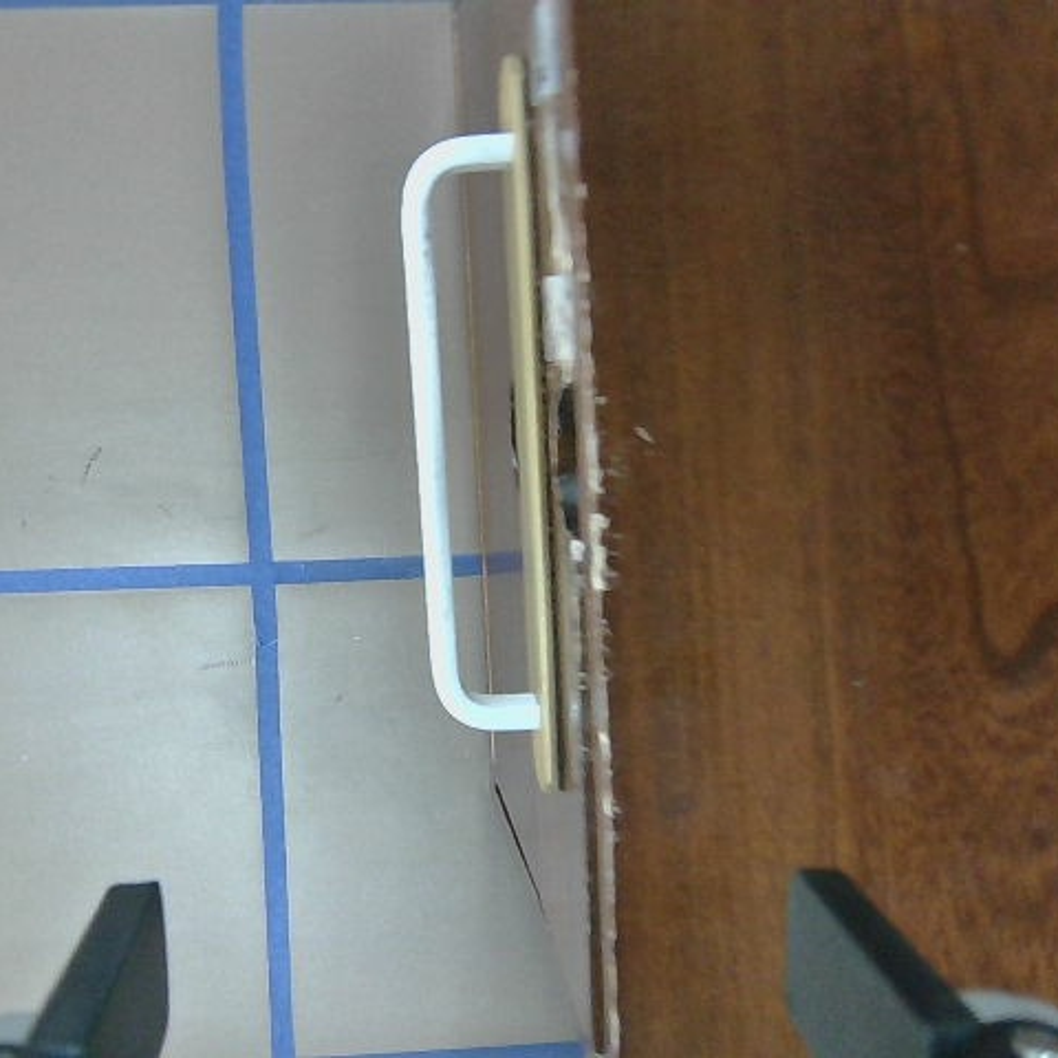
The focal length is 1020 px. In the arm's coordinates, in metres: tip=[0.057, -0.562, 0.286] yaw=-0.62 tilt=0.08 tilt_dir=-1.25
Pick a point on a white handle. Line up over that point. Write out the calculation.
White handle: at (488, 153)
Spot straight below the gripper: (375, 564)
Error right in the picture ~ 0.023 m
Error up in the picture ~ 0.139 m
Picture right, in the arm's axes = (cos(yaw), sin(yaw)) = (cos(-0.62), sin(-0.62)) = (0.814, -0.581)
Picture up, in the arm's axes = (-sin(yaw), cos(yaw)) = (0.581, 0.814)
Move = error right * picture right + error up * picture up = 0.023 * (0.814, -0.581) + 0.139 * (0.581, 0.814) = (0.099, 0.100) m
New position = tip + move = (0.057, -0.562) + (0.099, 0.100) = (0.156, -0.462) m
Length of the move = sqrt(0.099**2 + 0.100**2) = 0.141 m
Lined up before the move (within 0.02 m)? 0.141 >= 0.02, so no
